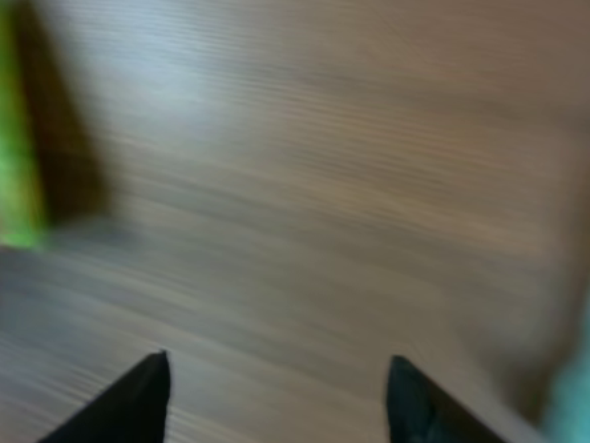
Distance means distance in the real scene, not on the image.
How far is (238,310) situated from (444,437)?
0.161 metres

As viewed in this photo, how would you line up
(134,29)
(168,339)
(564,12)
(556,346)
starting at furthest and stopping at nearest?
(168,339)
(134,29)
(556,346)
(564,12)

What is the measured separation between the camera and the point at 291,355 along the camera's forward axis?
212 millimetres

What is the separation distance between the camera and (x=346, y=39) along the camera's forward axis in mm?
179

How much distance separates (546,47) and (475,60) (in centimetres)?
2.5

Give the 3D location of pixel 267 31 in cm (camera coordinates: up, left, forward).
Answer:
(8.3, 1.2, 18.8)

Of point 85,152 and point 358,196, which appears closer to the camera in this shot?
point 358,196

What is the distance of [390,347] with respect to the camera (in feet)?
0.651

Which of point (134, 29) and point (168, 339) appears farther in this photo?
point (168, 339)

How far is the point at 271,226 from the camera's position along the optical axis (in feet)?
0.666

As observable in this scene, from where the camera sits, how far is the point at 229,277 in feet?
0.702

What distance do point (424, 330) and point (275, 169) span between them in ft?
0.320

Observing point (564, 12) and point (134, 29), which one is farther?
point (134, 29)

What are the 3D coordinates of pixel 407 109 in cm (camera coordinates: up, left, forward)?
(4.6, -4.6, 17.8)

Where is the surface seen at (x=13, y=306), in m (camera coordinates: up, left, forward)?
(-0.053, 0.174, 0.259)

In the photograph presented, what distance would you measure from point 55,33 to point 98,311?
0.152 meters

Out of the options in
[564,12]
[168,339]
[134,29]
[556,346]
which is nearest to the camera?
[564,12]

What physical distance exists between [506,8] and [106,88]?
0.183 m

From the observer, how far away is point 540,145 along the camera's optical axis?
0.168 m

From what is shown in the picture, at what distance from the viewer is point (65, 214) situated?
23.5 centimetres

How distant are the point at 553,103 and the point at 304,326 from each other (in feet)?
0.457

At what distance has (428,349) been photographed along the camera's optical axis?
0.194m

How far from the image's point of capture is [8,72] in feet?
0.723
